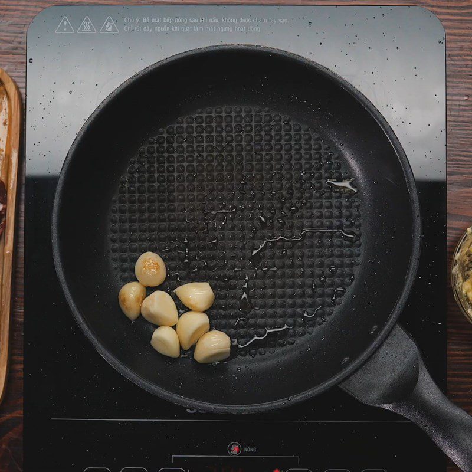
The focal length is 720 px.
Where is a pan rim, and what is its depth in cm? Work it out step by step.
Position in the image: (308, 392)
Endpoints: (92, 344), (399, 144)
Apparent size = sqrt((399 - 92)^2 + (344 - 144)^2) = 366 px
Physical size ≈ 24.1 cm
Distance = focal length * physical size / apparent size = 720 * 24.1 / 366 = 47.4 cm
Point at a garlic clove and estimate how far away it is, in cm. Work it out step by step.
Position in the image: (196, 295)
Endpoints: (173, 291), (214, 300)
Apparent size = sqrt((214 - 173)^2 + (300 - 291)^2) = 42 px
Physical size ≈ 2.9 cm
Distance = focal length * physical size / apparent size = 720 * 2.9 / 42 = 49.7 cm
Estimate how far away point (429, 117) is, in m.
0.510
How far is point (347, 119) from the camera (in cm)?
51.8
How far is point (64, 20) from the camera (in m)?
0.511
